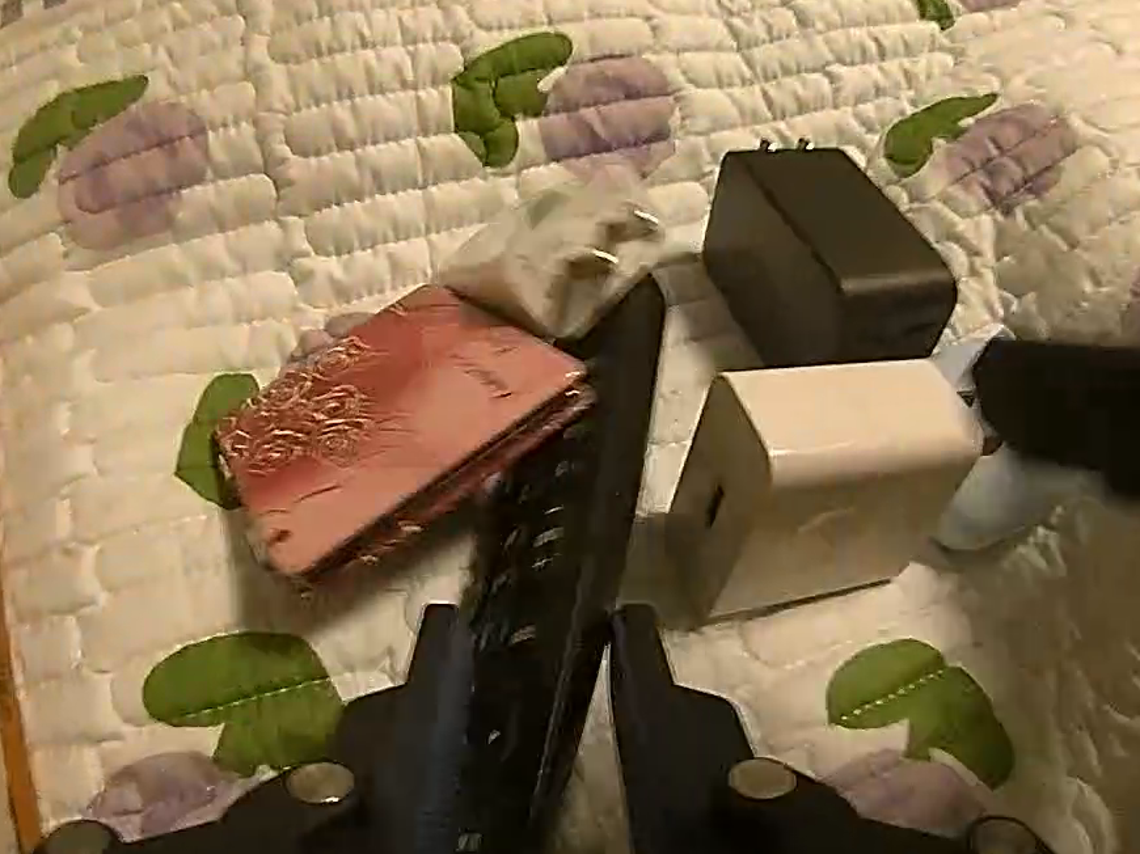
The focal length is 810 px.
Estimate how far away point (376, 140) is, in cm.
22.0
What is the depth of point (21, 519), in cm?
16.5
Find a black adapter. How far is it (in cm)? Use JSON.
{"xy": [818, 261], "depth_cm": 17.6}
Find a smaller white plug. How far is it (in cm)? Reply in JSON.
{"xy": [549, 257], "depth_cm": 17.6}
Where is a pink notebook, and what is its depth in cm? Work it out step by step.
Pixel: (393, 431)
Endpoints: (249, 524), (525, 330)
Apparent size = √((525 - 249)² + (524 - 330)²) = 337 px
Real size ≈ 7.0 cm
Distance from the camera = focal length · real size / apparent size = 810 · 7.0 / 337 = 16.8 cm
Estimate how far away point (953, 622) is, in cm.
16.3
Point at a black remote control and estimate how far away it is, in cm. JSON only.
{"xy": [564, 498], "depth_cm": 14.9}
